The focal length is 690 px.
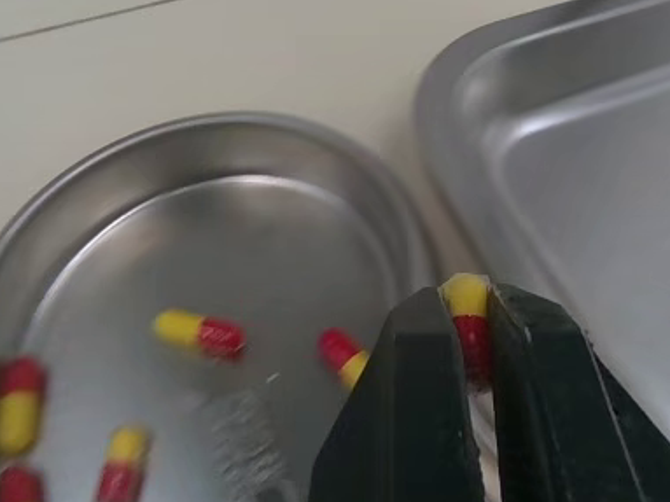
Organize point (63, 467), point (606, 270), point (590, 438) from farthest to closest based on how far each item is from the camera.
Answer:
point (606, 270) → point (63, 467) → point (590, 438)

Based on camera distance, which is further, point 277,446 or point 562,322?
point 277,446

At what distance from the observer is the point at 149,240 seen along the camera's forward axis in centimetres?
19.6

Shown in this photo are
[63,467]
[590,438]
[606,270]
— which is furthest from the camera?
[606,270]

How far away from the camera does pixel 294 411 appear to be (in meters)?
0.170

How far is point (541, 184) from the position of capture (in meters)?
0.206

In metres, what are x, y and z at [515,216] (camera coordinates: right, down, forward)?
(0.053, -0.010, 0.199)

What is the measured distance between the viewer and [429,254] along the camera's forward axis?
0.169m

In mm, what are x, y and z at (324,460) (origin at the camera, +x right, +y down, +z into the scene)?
(-1, 20, 67)

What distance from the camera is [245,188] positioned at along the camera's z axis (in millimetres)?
202

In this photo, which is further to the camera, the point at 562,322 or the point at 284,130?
the point at 284,130

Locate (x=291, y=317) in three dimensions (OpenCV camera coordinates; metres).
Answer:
(-0.011, 0.017, 0.183)

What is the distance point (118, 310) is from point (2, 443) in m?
0.041

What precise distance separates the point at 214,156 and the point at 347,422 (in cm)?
14.0

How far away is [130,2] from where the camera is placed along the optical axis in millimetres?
263

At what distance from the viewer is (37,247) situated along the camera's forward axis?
0.600ft

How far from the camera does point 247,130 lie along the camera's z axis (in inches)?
7.58

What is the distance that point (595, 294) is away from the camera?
18.5 cm

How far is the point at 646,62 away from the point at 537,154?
0.187ft

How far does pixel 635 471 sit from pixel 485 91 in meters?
0.164

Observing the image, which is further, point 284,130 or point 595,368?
point 284,130

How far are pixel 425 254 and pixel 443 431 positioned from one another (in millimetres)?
106
